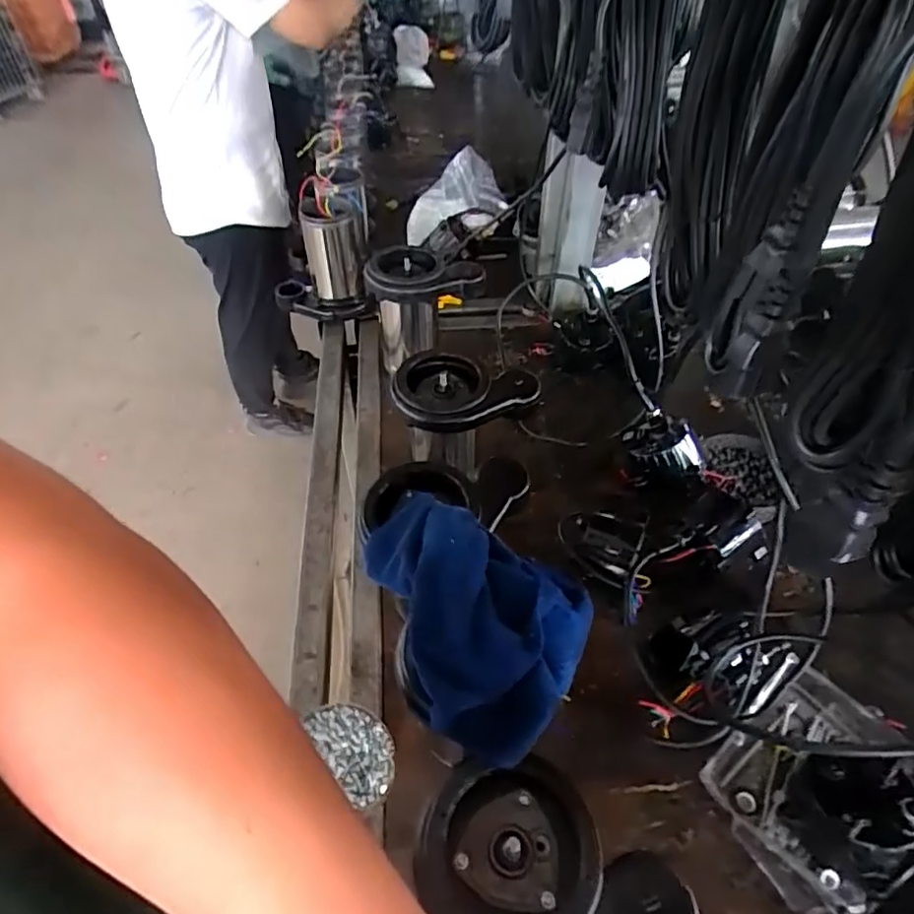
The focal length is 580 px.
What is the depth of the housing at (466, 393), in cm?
68.4
